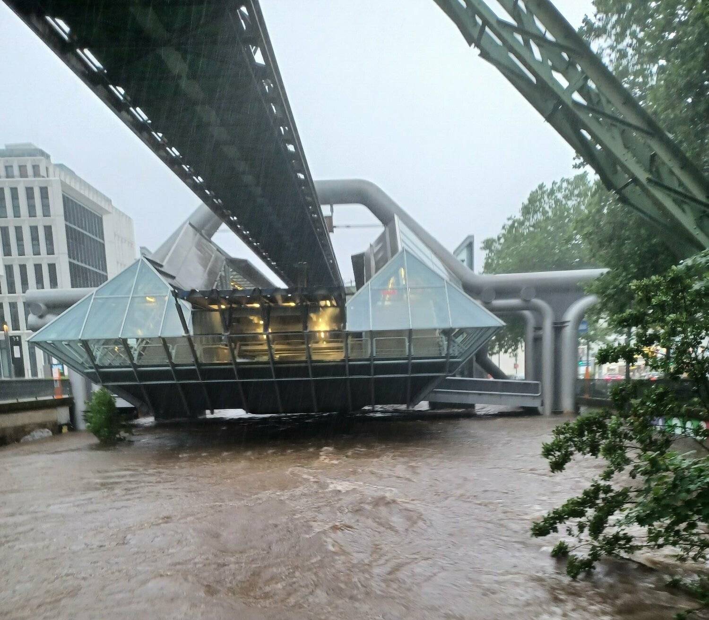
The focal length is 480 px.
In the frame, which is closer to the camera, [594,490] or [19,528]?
[594,490]

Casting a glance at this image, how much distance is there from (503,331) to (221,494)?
25884mm

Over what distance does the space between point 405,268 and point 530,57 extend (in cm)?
1013

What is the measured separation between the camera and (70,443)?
18.4 metres

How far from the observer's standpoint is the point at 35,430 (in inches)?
776

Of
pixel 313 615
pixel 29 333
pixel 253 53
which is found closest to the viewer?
pixel 313 615

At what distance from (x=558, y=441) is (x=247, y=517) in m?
5.75

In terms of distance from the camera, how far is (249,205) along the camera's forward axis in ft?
68.3

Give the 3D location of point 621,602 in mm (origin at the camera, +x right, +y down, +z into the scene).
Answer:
(2791, 3060, 4961)

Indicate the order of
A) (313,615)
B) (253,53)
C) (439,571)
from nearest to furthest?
(313,615) < (439,571) < (253,53)

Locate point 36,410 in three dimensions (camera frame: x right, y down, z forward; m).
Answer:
(-13.36, 4.20, 19.94)

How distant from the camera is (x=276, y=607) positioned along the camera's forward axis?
520 centimetres

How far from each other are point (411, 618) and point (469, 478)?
680 cm

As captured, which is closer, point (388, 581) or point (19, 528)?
point (388, 581)

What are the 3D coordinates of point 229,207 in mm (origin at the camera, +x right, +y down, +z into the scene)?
(-5521, -4568, 21062)

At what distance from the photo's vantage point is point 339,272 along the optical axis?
4344 centimetres

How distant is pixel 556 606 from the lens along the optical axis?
4992 millimetres

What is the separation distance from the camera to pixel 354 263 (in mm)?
34312

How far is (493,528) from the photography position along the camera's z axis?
762 cm

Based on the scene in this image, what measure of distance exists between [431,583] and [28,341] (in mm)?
15185

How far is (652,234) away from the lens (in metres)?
10.2

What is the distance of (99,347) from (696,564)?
1722cm
